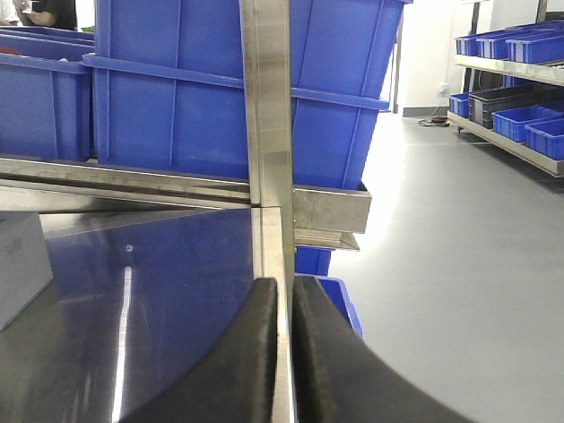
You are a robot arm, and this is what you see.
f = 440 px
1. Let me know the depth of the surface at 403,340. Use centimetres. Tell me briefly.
Estimated at 162.9 cm.
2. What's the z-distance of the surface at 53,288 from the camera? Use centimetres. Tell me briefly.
45.9 cm or so.
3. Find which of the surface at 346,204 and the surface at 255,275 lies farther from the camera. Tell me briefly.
The surface at 346,204.
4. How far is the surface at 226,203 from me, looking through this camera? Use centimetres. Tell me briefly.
Looks like 68.8 cm.
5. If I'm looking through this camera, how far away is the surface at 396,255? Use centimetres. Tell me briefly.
Estimated at 222.1 cm.
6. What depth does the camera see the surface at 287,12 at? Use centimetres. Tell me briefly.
Around 55.8 cm.
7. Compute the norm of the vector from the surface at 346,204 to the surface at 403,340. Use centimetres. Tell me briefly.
107.8 cm
